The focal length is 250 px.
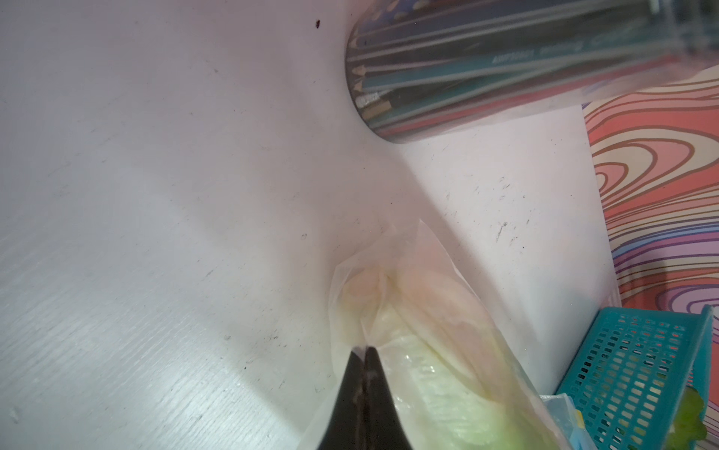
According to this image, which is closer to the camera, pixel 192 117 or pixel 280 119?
pixel 192 117

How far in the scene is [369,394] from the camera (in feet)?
0.232

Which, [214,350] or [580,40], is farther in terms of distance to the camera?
[214,350]

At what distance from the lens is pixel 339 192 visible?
0.555 feet

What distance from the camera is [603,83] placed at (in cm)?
8.7

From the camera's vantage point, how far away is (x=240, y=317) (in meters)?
0.147

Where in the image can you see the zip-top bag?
[389, 296]

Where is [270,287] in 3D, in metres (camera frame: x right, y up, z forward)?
(-0.055, -0.037, 0.153)

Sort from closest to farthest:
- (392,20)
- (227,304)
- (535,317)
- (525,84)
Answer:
(525,84) → (392,20) → (227,304) → (535,317)

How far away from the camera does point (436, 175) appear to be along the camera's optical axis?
0.690ft

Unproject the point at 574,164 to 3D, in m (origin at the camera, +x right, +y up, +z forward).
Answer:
(0.278, 0.069, 0.326)

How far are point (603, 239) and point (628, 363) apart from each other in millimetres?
165

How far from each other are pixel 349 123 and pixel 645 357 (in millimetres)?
478

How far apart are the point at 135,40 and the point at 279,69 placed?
0.208 ft

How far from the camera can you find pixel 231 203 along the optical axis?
138 mm

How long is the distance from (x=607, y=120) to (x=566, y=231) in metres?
0.157

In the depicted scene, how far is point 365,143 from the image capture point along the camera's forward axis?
175mm

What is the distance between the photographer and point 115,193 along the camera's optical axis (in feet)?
0.376
